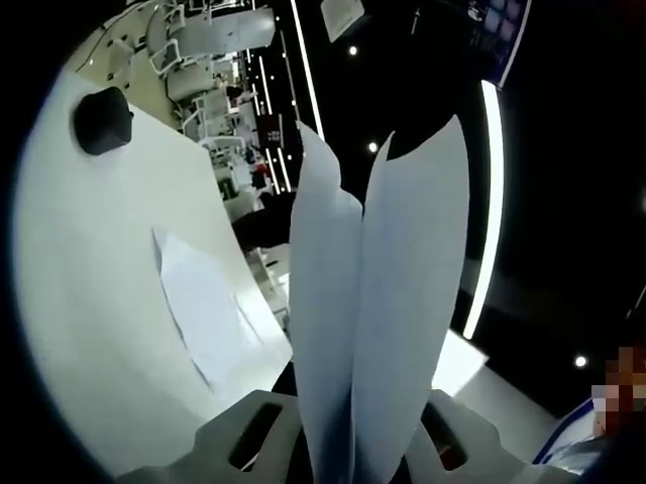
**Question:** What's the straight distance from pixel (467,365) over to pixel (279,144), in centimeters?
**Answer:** roughly 401 cm

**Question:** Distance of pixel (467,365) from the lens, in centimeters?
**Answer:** 203 cm, roughly.

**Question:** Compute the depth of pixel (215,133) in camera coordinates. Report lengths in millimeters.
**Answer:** It's about 2618 mm away.

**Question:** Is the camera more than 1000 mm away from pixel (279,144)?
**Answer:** yes

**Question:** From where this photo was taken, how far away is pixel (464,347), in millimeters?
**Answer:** I'd say 2290 mm.

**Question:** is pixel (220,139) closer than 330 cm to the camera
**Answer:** yes

